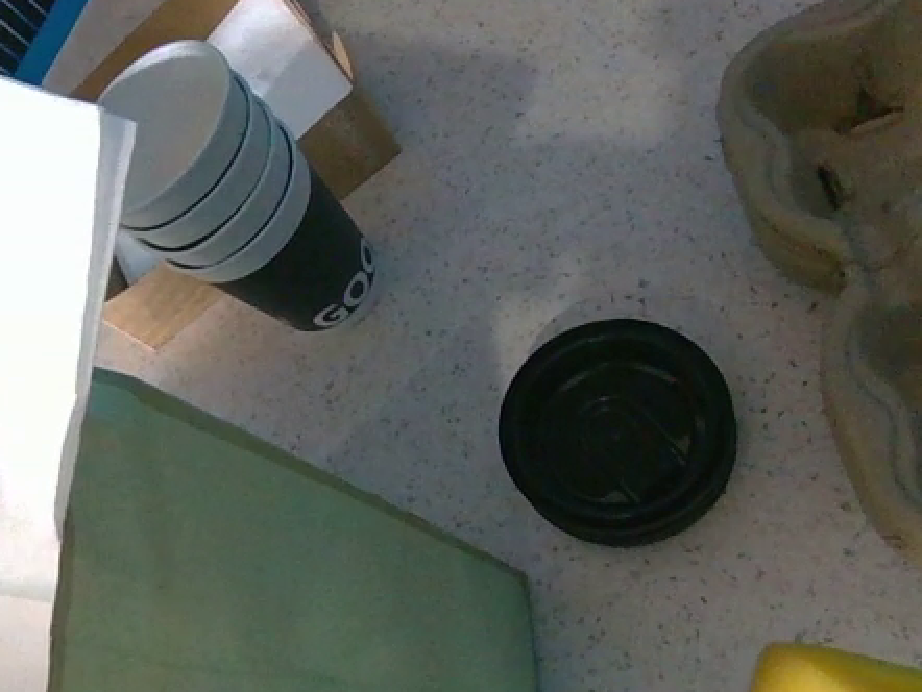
1. If the hand sits mid-frame, which side of it, left or right, has more room to spare because of the round black lid?
left
2. If this photo were flipped top-to-bottom, on which side of centre would the round black lid be: left or right?
right
